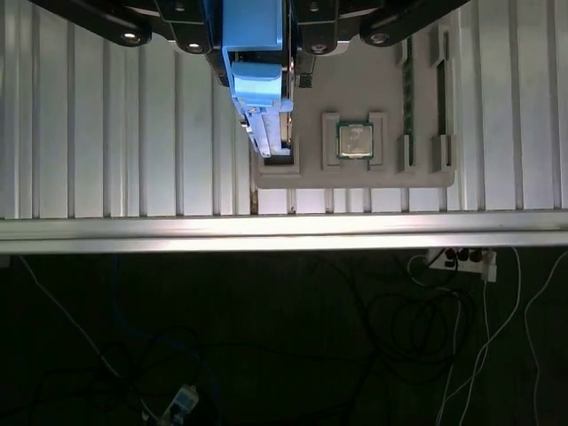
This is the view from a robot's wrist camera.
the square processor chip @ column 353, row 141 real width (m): 0.037
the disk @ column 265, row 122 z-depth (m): 0.179
